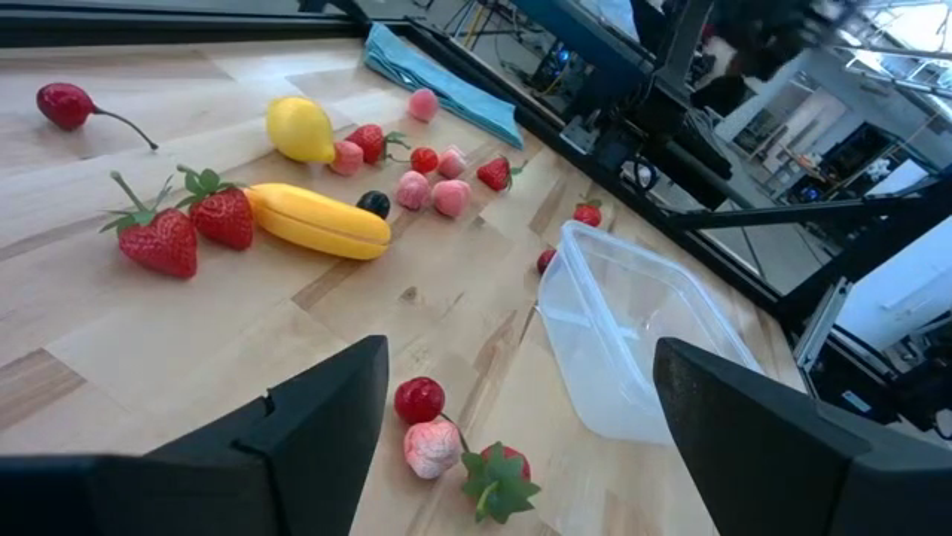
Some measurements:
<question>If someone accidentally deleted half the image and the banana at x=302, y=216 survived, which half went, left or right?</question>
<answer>right</answer>
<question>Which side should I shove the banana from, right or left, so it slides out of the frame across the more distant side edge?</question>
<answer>left</answer>
